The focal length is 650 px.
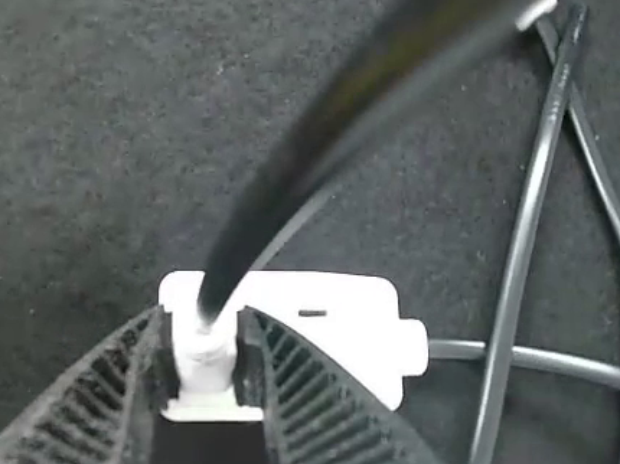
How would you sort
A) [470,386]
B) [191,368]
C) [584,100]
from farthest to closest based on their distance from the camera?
[584,100] > [470,386] > [191,368]

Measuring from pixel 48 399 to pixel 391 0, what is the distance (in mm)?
130

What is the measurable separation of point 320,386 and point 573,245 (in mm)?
89

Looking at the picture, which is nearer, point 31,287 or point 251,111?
point 31,287

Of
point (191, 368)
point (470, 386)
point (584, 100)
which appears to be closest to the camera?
point (191, 368)

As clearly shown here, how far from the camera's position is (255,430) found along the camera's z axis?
0.14 metres

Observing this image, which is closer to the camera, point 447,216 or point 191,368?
point 191,368

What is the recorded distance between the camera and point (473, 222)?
16.3 cm

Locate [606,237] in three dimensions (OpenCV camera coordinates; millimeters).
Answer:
(72, 1, 169)

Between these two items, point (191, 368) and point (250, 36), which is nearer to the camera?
point (191, 368)

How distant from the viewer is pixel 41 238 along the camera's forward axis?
0.14m

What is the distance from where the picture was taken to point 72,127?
150mm

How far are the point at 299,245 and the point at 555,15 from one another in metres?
0.10

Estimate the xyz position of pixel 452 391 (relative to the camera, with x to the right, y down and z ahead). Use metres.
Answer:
(0.032, 0.036, 0.152)

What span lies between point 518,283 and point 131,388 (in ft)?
0.32

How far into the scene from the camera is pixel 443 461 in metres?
0.15

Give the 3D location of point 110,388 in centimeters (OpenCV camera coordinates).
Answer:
(-3.2, 2.5, 10.2)

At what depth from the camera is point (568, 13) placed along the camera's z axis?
0.602 ft

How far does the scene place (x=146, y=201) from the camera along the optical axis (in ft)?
0.49

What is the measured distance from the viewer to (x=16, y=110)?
0.486 feet

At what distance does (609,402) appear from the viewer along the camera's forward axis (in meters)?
0.16

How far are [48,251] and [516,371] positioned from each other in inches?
4.34

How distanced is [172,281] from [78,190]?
3.1 cm
